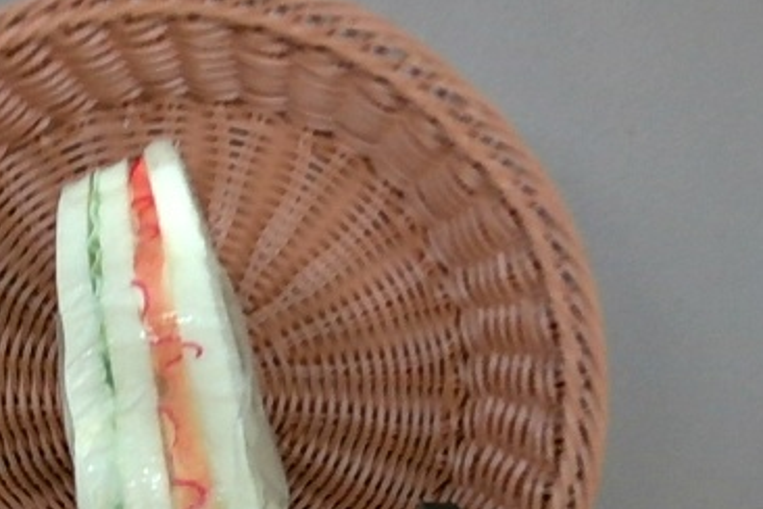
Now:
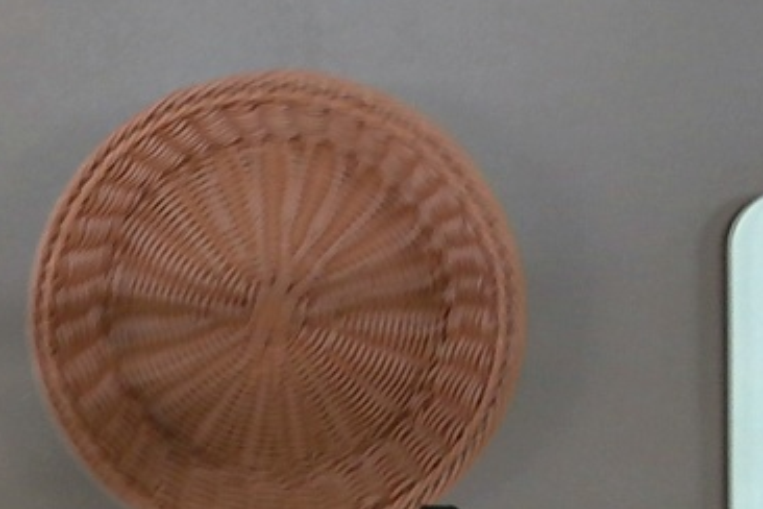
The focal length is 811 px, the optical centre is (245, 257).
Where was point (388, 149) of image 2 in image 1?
[469, 207]
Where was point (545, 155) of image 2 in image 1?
[670, 310]
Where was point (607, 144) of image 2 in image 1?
[761, 330]
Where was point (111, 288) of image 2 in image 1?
out of view
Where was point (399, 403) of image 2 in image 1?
out of view
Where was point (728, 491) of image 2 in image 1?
out of view
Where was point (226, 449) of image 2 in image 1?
out of view
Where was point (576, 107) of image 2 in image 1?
[741, 259]
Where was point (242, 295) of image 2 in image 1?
hidden
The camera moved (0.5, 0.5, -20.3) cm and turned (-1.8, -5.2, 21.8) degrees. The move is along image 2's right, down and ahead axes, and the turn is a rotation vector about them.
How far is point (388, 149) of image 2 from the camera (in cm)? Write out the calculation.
Match in image 1: (469, 207)
Lens distortion: small
With the camera's turn undone = (469, 207) rotated by (1.8, 5.2, -21.8) degrees = (509, 84)
Disparity in x = 509 - 388 = 121 px
Pixels from centre = 509 - 245 = 264 px
Depth = (focal length * move right - pixels from centre * move ahead) / disparity = (811 * 0.5 - 264 * (-20.3)) / 121 = (405.5 - (-5359.2)) / 121 = 5764.7 / 121 = 47.6 cm
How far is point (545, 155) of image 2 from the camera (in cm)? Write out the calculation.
Match in image 1: (670, 310)
Lens distortion: small
With the camera's turn undone = (670, 310) rotated by (1.8, 5.2, -21.8) degrees = (751, 102)
Disparity in x = 751 - 545 = 206 px
Pixels from centre = 751 - 245 = 506 px
Depth = (focal length * move right - pixels from centre * move ahead) / disparity = (811 * 0.5 - 506 * (-20.3)) / 206 = (405.5 - (-10271.8)) / 206 = 10677.3 / 206 = 51.8 cm
